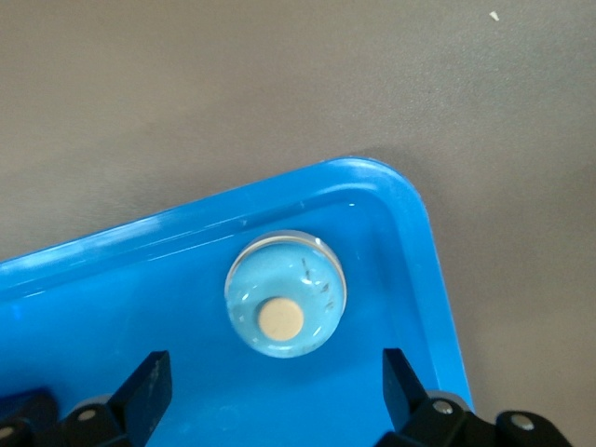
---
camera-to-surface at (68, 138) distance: 19 cm
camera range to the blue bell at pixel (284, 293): 16 cm
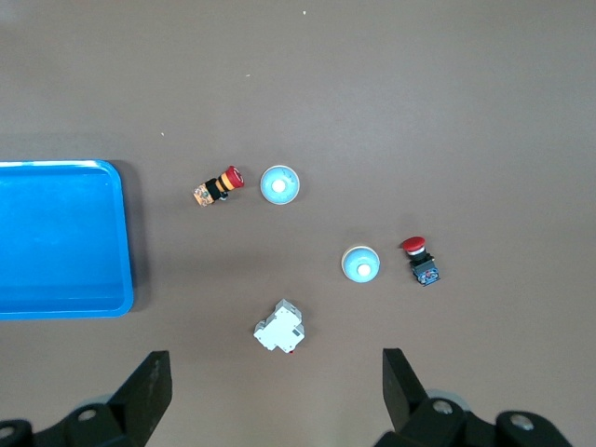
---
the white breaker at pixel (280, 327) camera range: 61 cm
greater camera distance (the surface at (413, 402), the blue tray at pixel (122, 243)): the blue tray at pixel (122, 243)
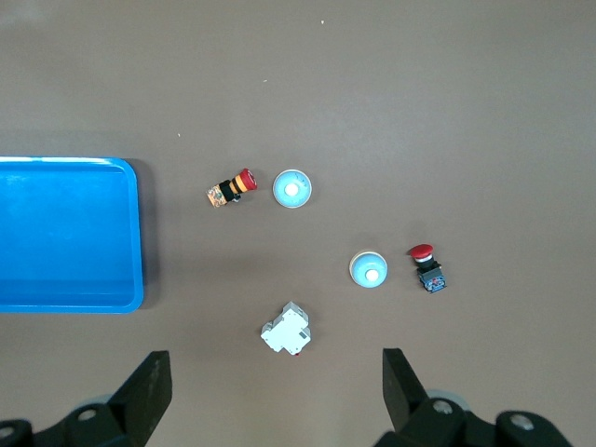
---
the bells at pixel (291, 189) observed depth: 57 cm
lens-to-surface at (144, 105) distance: 58 cm
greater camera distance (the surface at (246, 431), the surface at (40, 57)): the surface at (246, 431)
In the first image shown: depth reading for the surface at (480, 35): 17 cm
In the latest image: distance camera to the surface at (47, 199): 61 cm
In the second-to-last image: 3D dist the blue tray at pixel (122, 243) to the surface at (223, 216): 17 cm
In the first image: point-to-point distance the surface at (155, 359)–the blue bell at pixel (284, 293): 6 cm
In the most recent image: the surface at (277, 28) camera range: 56 cm
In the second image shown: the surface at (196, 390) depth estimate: 67 cm
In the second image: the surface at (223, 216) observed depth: 61 cm
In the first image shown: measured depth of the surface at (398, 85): 18 cm
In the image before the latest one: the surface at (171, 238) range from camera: 61 cm
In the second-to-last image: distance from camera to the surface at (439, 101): 57 cm
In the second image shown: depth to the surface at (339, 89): 57 cm
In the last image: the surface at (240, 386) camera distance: 67 cm
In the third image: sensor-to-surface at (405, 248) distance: 62 cm
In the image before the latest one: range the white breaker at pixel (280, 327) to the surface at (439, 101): 45 cm
